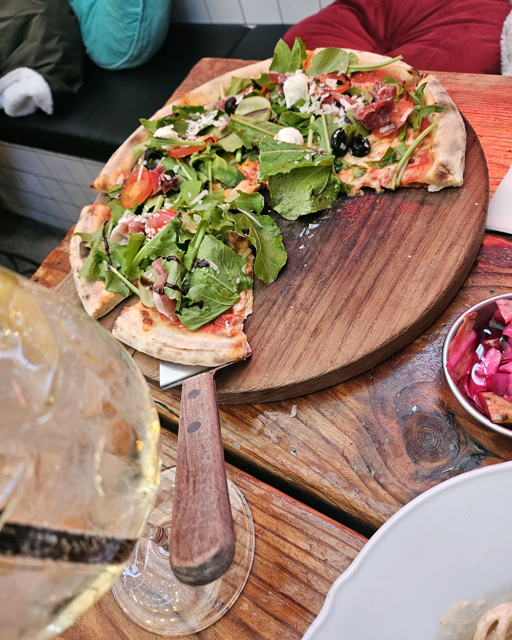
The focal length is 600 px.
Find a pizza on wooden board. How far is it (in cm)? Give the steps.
Pixel: (224, 176)
Opposite edges: (83, 301), (422, 73)
Apparent span = √((422 − 83)² + (301 − 73)²) = 409 px
Physical span ≈ 32.0 cm
Depth = focal length × physical span ÷ apparent span = 600 × 32.0 ÷ 409 = 46.9 cm
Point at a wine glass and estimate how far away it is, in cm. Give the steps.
Pixel: (161, 583)
Opposite edges: (140, 625), (240, 492)
Apparent span = √((240 − 140)² + (625 − 492)²) = 166 px
Physical span ≈ 8.7 cm
Depth = focal length × physical span ÷ apparent span = 600 × 8.7 ÷ 166 = 31.4 cm
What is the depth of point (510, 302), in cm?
33.1
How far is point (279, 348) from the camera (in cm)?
39.1
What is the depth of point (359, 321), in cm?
38.4
